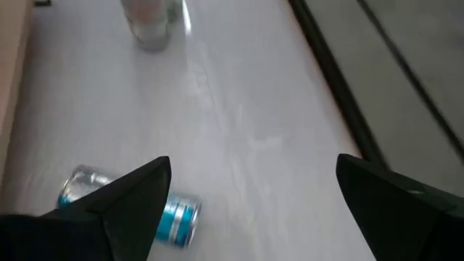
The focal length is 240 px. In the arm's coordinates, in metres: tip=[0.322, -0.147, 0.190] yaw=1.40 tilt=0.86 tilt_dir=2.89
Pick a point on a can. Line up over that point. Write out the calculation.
Can: at (90, 177)
Going straight down, the gripper lands at: (223, 222)
Offset right in the picture: about -0.136 m
Offset up in the picture: about 0.032 m
Picture right, in the arm's axes = (cos(yaw), sin(yaw)) = (cos(1.40), sin(1.40)) = (0.170, 0.985)
Picture up, in the arm's axes = (-sin(yaw), cos(yaw)) = (-0.985, 0.170)
Move = offset right * picture right + offset up * picture up = -0.136 * (0.170, 0.985) + 0.032 * (-0.985, 0.170) = (-0.055, -0.129) m
Target = tip + move = (0.322, -0.147) + (-0.055, -0.129) = (0.267, -0.276) m
Distance to move = sqrt((-0.055)^2 + (-0.129)^2) = 0.140 m
Already lined up (within 0.02 m)? 0.140 >= 0.02, so no
